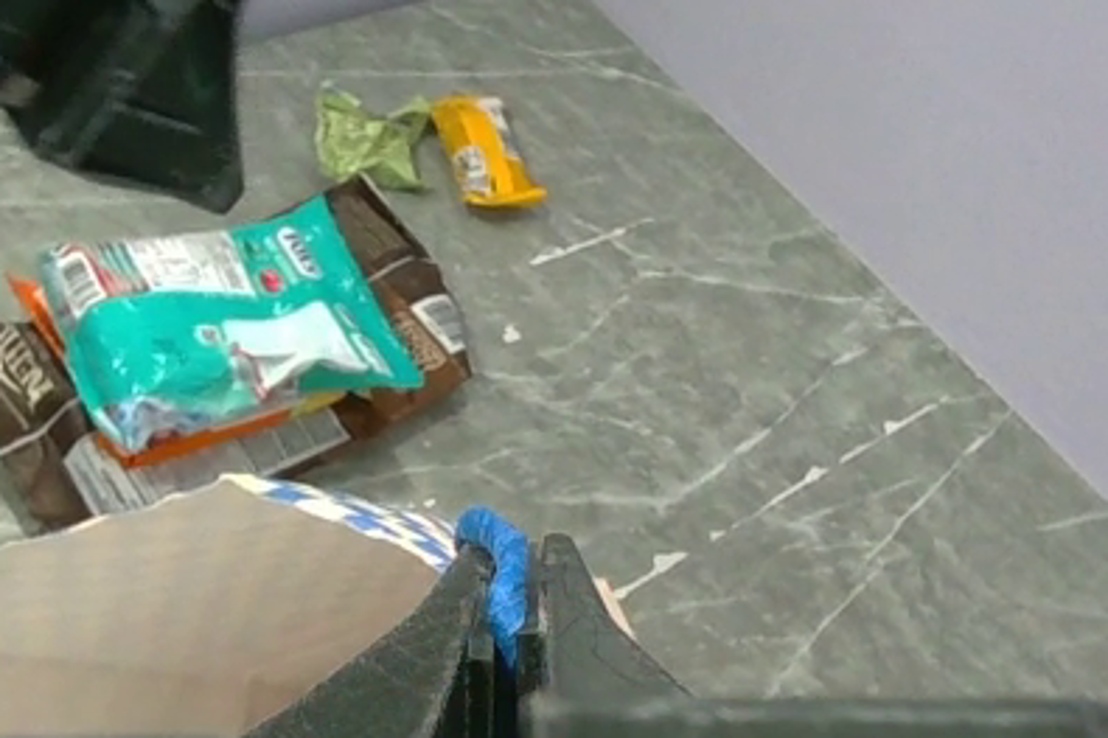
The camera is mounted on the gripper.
| the green packet seen at (x=214, y=329) width, estimated | 16.0 cm |
| Euclidean distance the dark brown packet seen at (x=15, y=377) to the yellow-orange packet seen at (x=469, y=119) | 34.9 cm |
